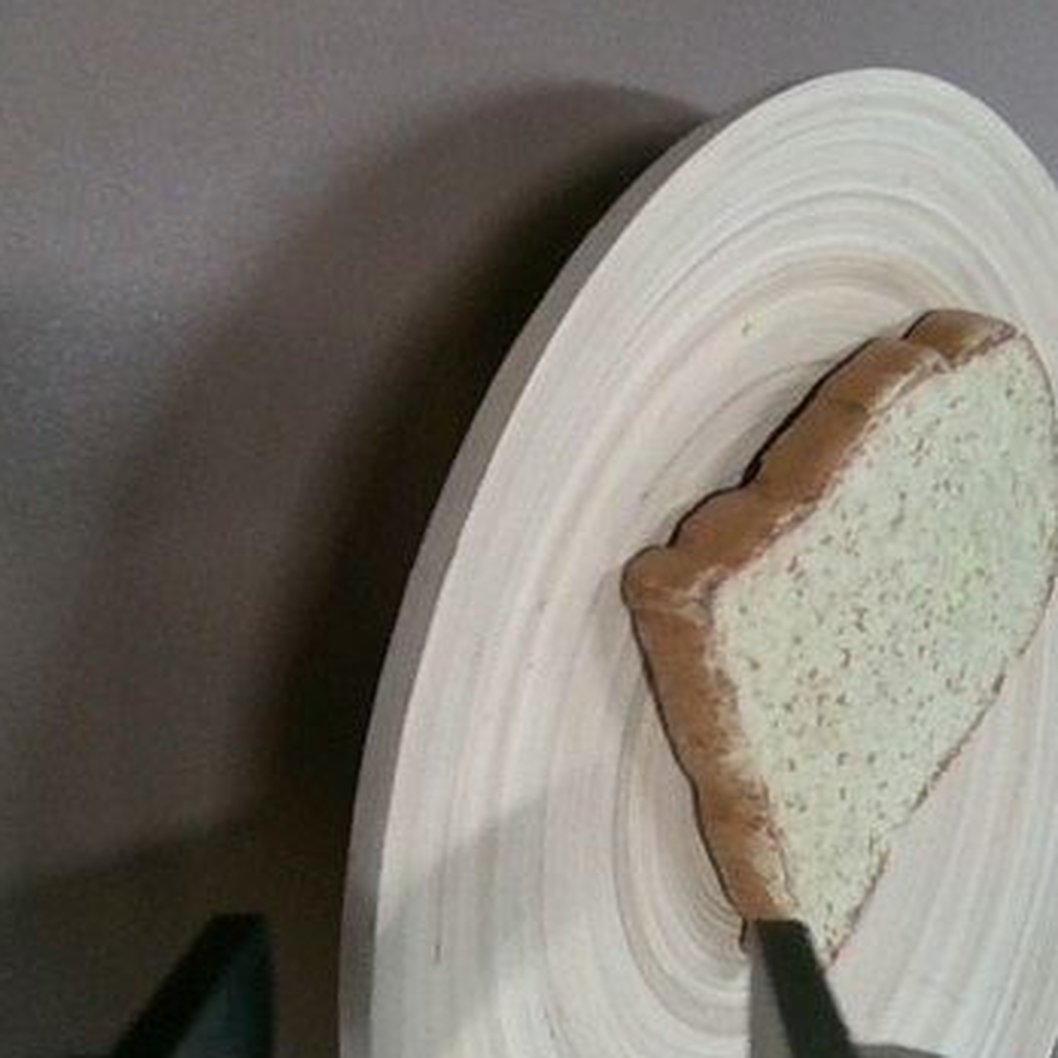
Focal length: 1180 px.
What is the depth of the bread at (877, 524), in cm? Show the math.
Real size ≈ 13.5 cm
Edges: (699, 812), (1002, 324)
Apparent size = √((1002 - 699)² + (812 - 324)²) = 574 px
Depth = focal length × real size / apparent size = 1180 × 13.5 / 574 = 27.8 cm
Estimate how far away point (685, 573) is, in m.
0.220
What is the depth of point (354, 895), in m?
0.156
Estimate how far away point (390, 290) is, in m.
0.198
